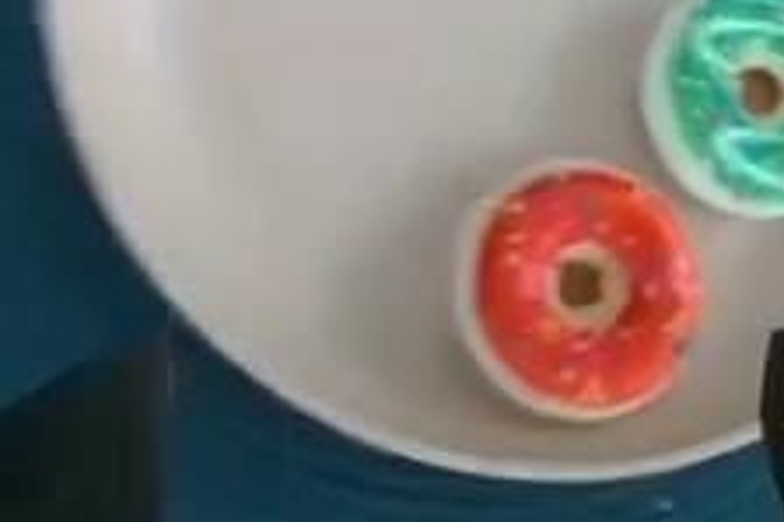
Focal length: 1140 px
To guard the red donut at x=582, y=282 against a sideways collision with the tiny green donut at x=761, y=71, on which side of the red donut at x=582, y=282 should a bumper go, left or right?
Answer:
right
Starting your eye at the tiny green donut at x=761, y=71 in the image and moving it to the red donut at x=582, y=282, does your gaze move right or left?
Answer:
left
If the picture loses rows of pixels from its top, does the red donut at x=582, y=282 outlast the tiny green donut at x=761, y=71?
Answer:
yes
